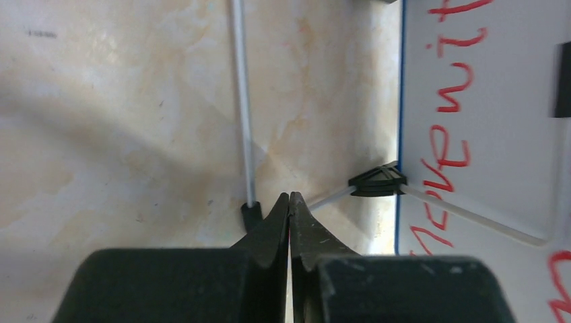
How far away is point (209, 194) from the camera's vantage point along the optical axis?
0.14 meters

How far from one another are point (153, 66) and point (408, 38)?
164 mm

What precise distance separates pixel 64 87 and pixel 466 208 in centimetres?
19.7

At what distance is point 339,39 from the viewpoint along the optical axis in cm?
20.0

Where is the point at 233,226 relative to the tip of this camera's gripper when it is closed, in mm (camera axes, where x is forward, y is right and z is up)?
(1, -29, -14)

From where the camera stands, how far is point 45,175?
0.302ft

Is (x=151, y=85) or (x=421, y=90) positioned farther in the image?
(x=421, y=90)

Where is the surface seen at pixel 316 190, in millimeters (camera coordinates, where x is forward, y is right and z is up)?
(199, 18, -19)

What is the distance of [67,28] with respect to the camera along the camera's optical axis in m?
0.09

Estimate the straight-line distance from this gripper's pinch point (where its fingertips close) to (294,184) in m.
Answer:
0.03

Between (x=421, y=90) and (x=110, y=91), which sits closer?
(x=110, y=91)

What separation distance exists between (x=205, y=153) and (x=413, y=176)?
0.15 m

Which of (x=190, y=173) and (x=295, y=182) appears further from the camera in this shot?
(x=295, y=182)

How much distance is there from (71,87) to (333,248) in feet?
0.32

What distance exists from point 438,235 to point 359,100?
11.2 cm

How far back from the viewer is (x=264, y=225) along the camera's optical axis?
9.8 centimetres

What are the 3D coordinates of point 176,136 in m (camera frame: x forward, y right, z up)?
(0.122, -0.048, 0.010)

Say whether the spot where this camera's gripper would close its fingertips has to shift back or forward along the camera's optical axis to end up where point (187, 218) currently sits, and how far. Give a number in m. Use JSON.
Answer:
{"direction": "back", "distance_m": 0.019}

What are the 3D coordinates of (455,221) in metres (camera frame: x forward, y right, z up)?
(0.176, 0.101, -0.036)

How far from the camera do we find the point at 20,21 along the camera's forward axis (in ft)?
0.28

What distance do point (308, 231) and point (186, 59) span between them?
0.09m

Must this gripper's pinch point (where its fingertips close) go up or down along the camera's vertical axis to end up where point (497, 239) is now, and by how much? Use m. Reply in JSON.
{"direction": "down", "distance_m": 0.021}

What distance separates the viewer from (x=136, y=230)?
11.5cm

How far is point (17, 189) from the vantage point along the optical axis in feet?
0.29

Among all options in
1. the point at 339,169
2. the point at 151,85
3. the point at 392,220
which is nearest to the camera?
the point at 151,85

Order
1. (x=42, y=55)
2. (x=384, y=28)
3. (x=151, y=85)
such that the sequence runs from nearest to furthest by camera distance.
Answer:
(x=42, y=55) → (x=151, y=85) → (x=384, y=28)

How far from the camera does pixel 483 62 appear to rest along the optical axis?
145mm
